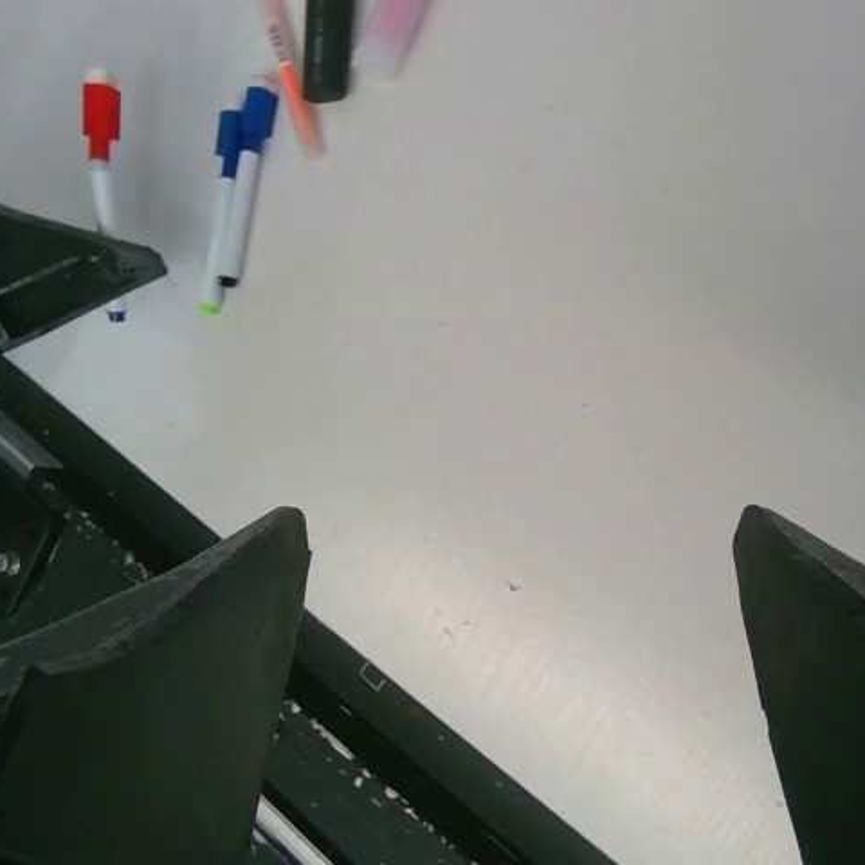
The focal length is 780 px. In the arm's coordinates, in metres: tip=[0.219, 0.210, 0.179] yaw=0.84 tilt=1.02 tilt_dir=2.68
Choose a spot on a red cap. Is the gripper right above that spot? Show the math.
Red cap: at (101, 98)
Spot straight below the gripper: (699, 502)
Offset right in the picture: about -0.262 m
Offset up in the picture: about 0.189 m
Picture right, in the arm's axes = (cos(yaw), sin(yaw)) = (cos(0.84), sin(0.84)) = (0.667, 0.745)
Picture up, in the arm's axes = (-sin(yaw), cos(yaw)) = (-0.745, 0.667)
Move = offset right * picture right + offset up * picture up = -0.262 * (0.667, 0.745) + 0.189 * (-0.745, 0.667) = (-0.316, -0.069) m
Goal = tip + move = (0.219, 0.210) + (-0.316, -0.069) = (-0.097, 0.141) m
Length of the move = sqrt((-0.316)^2 + (-0.069)^2) = 0.323 m
Lined up (within 0.02 m)? 0.323 >= 0.02, so no
